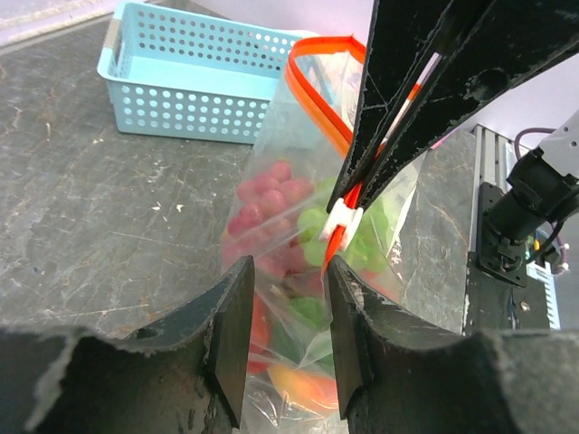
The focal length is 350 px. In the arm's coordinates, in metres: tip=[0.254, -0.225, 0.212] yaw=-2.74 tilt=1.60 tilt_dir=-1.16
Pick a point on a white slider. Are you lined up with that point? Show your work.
White slider: pixel (342, 216)
Where the gripper would land, going straight down: (239, 393)
Gap right in the image: about 0.016 m
Gap up in the image: about 0.007 m
Image right, in the arm's axes = (cos(yaw), sin(yaw)) = (cos(-2.74), sin(-2.74)) = (-0.920, -0.391)
Image up, in the arm's axes = (-sin(yaw), cos(yaw)) = (0.391, -0.920)
Move = gap right * image right + gap up * image up = 0.016 * (-0.920, -0.391) + 0.007 * (0.391, -0.920) = (-0.012, -0.013) m
Target = tip + move = (0.254, -0.225) + (-0.012, -0.013) = (0.242, -0.238) m
Distance to move = sqrt((-0.012)^2 + (-0.013)^2) = 0.018 m
Lined up (within 0.02 m)? 0.018 < 0.02, so yes
